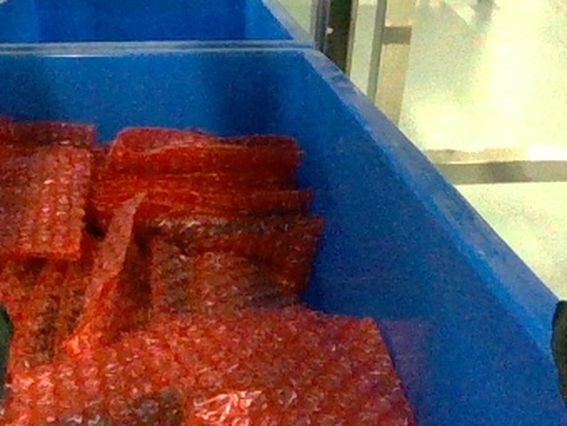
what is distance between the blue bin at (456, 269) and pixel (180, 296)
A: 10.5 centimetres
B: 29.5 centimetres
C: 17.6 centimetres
C
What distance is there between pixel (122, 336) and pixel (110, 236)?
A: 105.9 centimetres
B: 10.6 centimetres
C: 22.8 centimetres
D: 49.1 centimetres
B
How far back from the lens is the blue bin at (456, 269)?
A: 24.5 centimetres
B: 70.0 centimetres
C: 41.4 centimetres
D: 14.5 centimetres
A
